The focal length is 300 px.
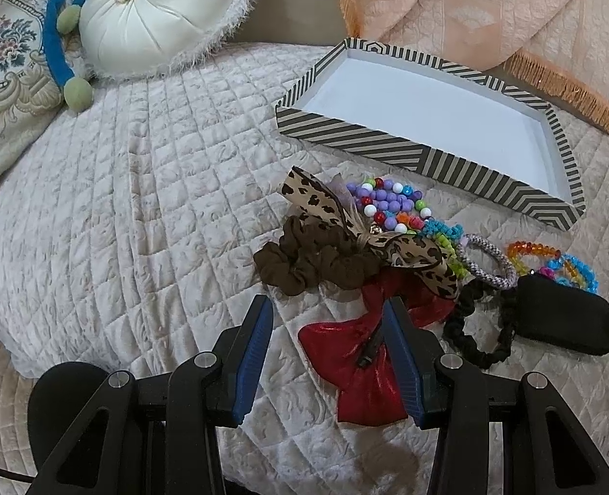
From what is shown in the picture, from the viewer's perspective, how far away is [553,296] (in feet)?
0.542

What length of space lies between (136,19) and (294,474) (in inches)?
23.72

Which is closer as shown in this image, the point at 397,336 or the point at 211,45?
the point at 397,336

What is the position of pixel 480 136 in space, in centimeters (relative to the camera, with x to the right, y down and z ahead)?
(20.8, -13.2, 29.7)

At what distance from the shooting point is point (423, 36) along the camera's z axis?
377 millimetres

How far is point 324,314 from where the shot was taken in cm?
19.7

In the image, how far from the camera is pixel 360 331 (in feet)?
0.563

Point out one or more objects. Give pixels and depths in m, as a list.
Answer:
- empty striped tray (378, 144): 0.256 m
- brown scrunchie (310, 260): 0.197 m
- red bow (359, 362): 0.157 m
- leopard bow (408, 251): 0.172 m

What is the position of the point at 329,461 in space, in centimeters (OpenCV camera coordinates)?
(1.3, 13.0, 14.9)

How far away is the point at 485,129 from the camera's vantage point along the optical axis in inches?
11.96

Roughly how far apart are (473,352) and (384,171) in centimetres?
17.9

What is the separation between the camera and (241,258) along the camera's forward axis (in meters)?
0.222

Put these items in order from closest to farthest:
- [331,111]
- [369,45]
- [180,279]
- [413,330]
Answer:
[413,330], [180,279], [331,111], [369,45]

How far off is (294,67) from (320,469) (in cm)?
47.4

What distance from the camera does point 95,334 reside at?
19.9cm

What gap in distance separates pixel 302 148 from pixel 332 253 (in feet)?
0.468

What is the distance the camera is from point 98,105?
0.391 metres

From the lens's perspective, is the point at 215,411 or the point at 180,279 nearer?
the point at 215,411
